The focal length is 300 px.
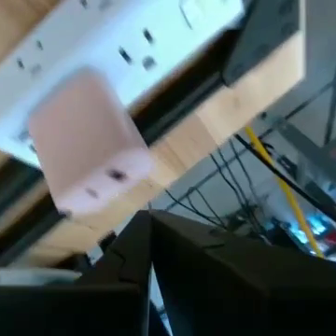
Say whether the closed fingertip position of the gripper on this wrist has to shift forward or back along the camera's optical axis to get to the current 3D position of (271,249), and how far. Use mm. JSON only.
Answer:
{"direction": "back", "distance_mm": 46}

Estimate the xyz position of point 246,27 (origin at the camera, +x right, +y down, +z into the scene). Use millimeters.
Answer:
(45, -82, 186)

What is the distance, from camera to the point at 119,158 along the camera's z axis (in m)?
0.116

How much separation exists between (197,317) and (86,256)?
28.8cm

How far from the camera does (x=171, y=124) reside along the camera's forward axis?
0.218 m

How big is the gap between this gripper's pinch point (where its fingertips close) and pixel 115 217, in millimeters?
197

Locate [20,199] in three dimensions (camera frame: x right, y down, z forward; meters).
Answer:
(-0.099, 0.021, 0.191)

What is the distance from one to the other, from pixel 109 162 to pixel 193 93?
112 mm

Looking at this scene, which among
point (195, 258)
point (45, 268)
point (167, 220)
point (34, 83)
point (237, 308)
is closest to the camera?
point (237, 308)

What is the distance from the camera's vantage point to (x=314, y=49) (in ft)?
5.522

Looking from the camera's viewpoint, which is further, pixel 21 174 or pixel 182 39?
pixel 21 174

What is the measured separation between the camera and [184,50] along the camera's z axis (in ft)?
0.504

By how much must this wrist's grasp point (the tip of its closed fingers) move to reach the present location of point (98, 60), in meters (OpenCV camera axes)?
(-0.023, -0.066, 0.021)

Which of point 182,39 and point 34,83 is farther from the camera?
point 182,39

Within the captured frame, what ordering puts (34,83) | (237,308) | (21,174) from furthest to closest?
(21,174), (34,83), (237,308)

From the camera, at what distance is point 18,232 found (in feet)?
0.726

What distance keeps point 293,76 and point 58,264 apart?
11.50 inches

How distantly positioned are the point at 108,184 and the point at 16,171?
96mm

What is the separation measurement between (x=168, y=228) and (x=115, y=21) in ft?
0.290

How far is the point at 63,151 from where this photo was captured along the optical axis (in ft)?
0.400

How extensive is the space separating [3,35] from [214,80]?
13.3cm

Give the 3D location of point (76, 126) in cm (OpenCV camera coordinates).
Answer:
(-3.9, -1.7, 12.3)

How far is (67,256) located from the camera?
0.305 m

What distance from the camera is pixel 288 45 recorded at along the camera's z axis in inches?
9.77

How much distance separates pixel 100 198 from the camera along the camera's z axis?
126mm

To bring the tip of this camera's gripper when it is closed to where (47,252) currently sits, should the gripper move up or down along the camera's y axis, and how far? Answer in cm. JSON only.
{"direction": "down", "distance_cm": 6.1}

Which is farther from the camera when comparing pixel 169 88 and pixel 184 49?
pixel 169 88
